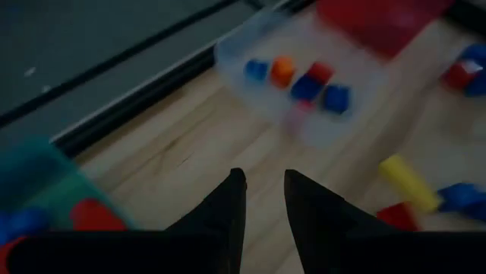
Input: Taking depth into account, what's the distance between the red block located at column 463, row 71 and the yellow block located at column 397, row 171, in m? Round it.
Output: 0.22 metres
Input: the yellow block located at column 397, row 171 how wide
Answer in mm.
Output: 31 millimetres
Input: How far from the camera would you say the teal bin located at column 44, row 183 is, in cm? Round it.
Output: 27 centimetres
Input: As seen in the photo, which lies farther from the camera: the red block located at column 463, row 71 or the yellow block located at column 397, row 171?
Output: The red block
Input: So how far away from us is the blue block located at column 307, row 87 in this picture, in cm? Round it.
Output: 34 centimetres
